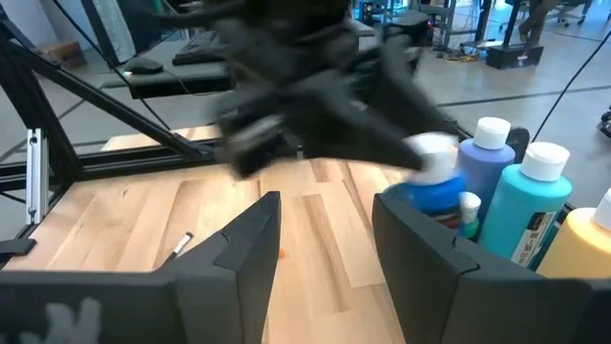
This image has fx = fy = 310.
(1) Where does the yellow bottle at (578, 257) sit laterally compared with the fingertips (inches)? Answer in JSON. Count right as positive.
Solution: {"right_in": 7.6}
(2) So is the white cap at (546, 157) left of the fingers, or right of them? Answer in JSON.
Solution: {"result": "right"}
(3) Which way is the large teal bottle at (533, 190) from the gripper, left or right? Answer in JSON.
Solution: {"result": "right"}
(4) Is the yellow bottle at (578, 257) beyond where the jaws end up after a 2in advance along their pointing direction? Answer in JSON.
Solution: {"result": true}
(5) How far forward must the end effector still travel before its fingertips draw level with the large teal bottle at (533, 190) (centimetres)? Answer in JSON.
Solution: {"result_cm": 13.1}
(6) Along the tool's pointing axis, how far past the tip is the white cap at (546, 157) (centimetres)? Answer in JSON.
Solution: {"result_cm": 13.6}
